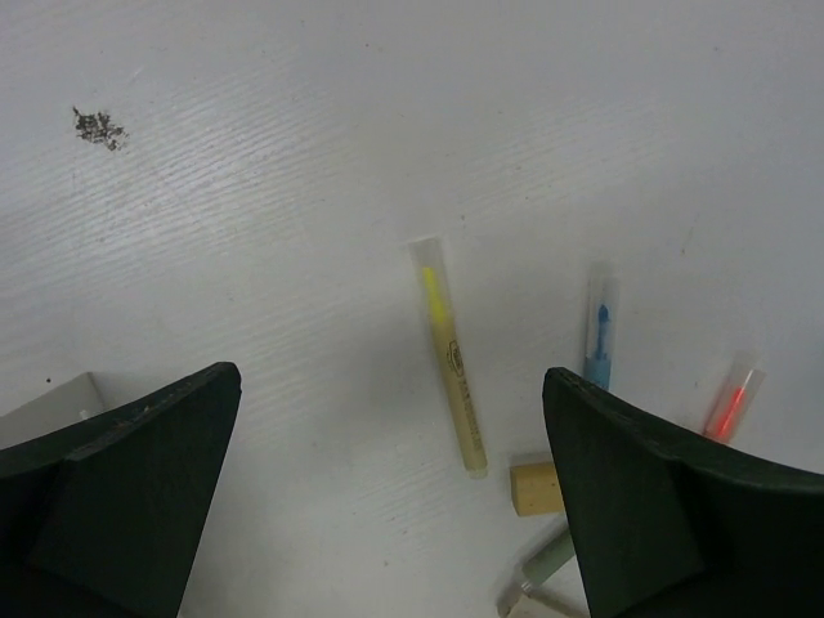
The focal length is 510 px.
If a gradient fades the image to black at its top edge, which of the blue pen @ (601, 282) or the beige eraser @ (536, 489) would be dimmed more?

The blue pen.

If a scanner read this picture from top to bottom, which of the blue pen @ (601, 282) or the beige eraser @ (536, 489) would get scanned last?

The beige eraser.

